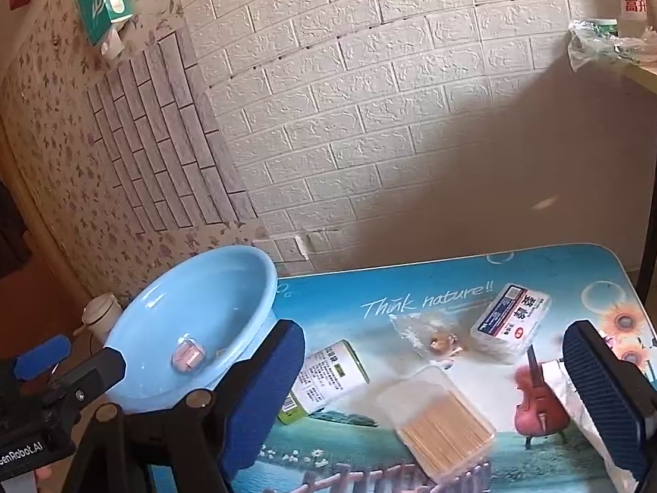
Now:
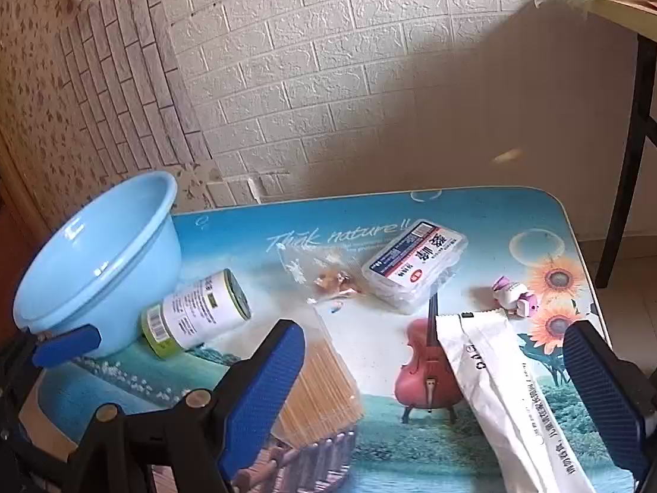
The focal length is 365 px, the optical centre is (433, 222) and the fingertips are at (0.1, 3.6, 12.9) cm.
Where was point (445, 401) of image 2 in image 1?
[557, 427]
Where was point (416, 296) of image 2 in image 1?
[520, 349]
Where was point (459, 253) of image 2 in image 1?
[546, 310]
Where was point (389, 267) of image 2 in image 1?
[494, 328]
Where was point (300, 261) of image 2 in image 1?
[413, 329]
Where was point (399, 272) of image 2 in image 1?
[504, 331]
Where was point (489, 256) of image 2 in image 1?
[567, 308]
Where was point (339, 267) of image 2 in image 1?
[445, 330]
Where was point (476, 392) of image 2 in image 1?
[583, 417]
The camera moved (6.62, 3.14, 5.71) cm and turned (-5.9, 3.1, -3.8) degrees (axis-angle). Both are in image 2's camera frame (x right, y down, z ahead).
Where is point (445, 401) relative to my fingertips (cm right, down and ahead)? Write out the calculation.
In image 1: (557, 427)
Lens distortion: too large to triangulate
Estimated depth ≈ 20.6 cm
Right of the camera ≈ 0.7 cm
Down from the camera ≈ 11.1 cm
From the fingertips = (right, down, depth) - fingertips = (0.7, 11.1, 20.6) - (0.1, 3.6, 12.9) = (0.6, 7.5, 7.7) cm
Would closing now pinch that exact spot? no
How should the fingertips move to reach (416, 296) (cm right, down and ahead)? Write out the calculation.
In image 1: (520, 349)
Lens distortion: too large to triangulate
Estimated depth ≈ 25.8 cm
Right of the camera = (x - centre x) * depth / focal length = (416 - 433) * 25.8 / 365 = -1.2 cm
Down from the camera = (y - centre y) * depth / focal length = (296 - 222) * 25.8 / 365 = 5.2 cm
From the fingertips = (right, down, depth) - fingertips = (-1.2, 5.2, 25.8) - (0.1, 3.6, 12.9) = (-1.3, 1.6, 12.9) cm
Would closing now pinch that exact spot? no
